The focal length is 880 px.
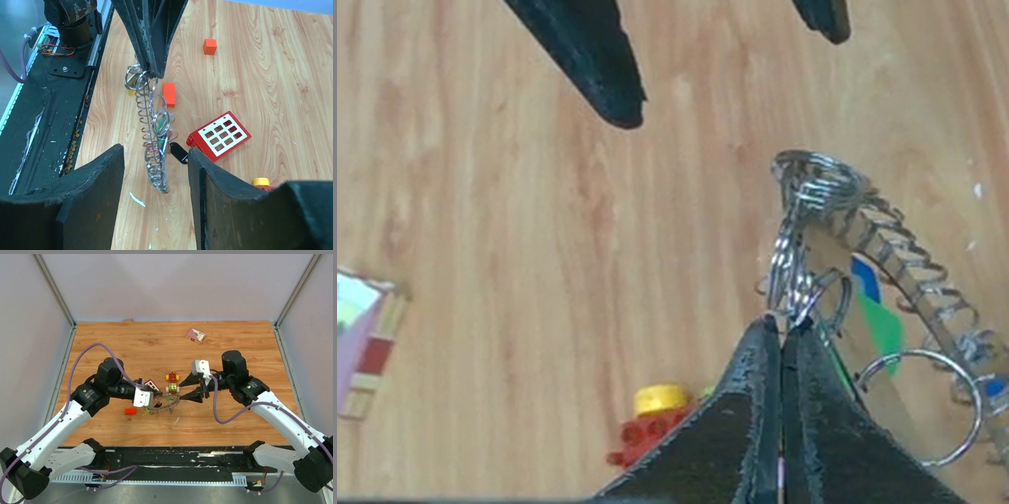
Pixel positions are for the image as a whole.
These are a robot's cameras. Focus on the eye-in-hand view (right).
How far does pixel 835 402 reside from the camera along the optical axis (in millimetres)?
108

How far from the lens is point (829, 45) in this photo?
46.7cm

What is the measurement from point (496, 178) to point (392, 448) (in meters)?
0.188

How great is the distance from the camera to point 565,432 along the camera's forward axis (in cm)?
51.2

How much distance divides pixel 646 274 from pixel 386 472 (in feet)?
0.763

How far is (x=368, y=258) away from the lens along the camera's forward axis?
671 mm

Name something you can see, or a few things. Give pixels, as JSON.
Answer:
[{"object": "keyring", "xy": [977, 397]}]

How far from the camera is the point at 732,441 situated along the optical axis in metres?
0.095

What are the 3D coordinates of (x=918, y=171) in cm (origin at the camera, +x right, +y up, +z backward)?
(12.0, 3.9, -41.4)

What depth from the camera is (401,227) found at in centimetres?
65.8

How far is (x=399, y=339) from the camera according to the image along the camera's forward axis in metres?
0.626

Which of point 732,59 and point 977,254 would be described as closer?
point 977,254

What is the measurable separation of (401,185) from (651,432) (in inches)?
13.08

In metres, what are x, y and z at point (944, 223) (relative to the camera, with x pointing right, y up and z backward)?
(0.128, 0.013, -0.399)

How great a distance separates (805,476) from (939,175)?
0.345 m

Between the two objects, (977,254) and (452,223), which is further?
(452,223)

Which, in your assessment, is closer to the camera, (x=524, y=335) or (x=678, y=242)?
(x=678, y=242)

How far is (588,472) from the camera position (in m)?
0.493
